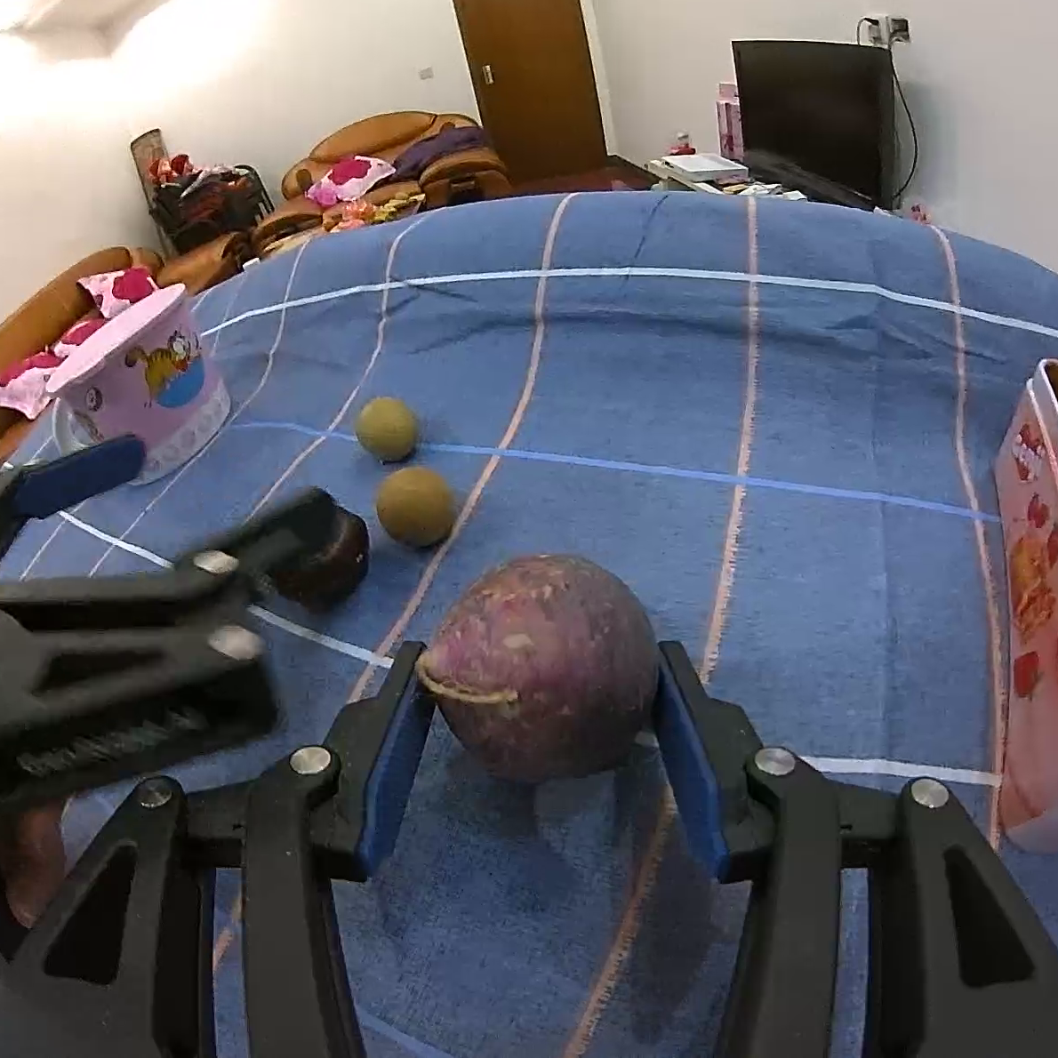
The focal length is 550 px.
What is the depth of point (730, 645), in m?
0.136
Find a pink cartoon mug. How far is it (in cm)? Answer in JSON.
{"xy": [142, 377], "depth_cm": 22.1}
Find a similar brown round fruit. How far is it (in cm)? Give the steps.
Position in the image: (414, 498)
Edge pixels: (398, 471), (434, 543)
Size in pixels = sqrt((434 - 398)^2 + (543 - 471)^2) = 80 px
Actual size: about 2.6 cm
Distance from the camera = focal length * actual size / size in pixels = 550 * 2.6 / 80 = 17.9 cm
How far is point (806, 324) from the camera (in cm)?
18.4
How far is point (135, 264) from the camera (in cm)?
247.1
